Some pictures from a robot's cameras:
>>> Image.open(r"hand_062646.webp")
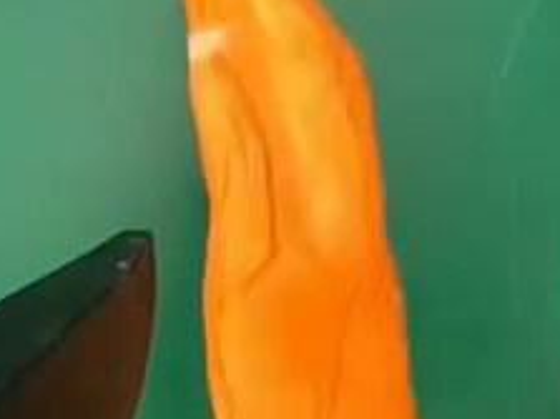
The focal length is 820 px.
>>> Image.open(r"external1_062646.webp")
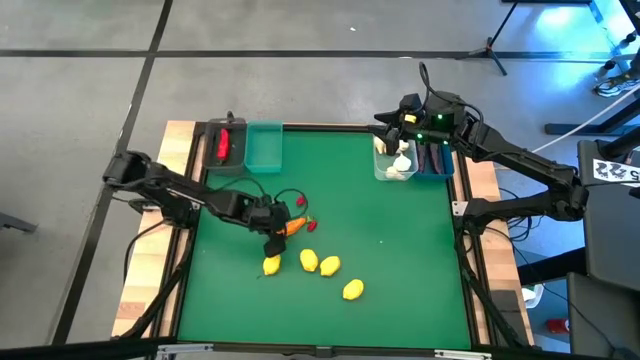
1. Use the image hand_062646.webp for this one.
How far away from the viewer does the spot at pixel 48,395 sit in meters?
0.079 meters or so.
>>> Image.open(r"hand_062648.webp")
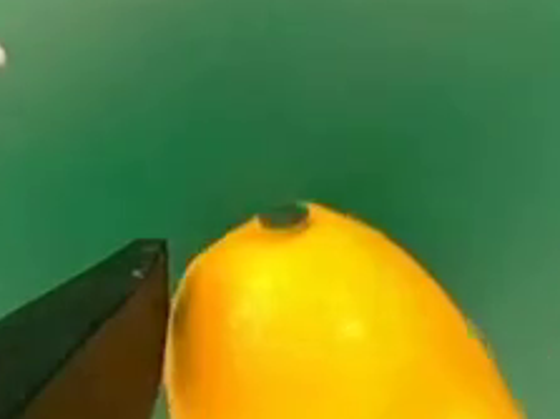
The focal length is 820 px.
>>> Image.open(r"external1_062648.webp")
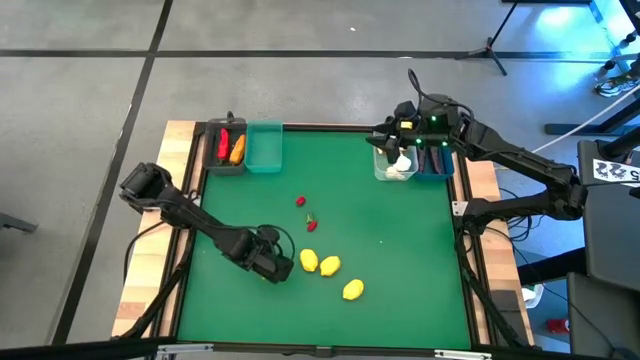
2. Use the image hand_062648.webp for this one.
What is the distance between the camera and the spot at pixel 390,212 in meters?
0.149 meters or so.
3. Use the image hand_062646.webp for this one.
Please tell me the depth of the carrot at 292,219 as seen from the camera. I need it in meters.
Roughly 0.121 meters from the viewpoint.
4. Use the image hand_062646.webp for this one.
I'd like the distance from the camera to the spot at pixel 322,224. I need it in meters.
That's 0.122 meters.
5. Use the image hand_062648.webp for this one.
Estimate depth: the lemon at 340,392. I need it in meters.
That's 0.104 meters.
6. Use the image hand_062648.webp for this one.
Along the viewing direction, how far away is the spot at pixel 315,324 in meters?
That's 0.105 meters.
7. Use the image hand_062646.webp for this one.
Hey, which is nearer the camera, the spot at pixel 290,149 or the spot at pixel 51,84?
The spot at pixel 290,149 is nearer the lens.
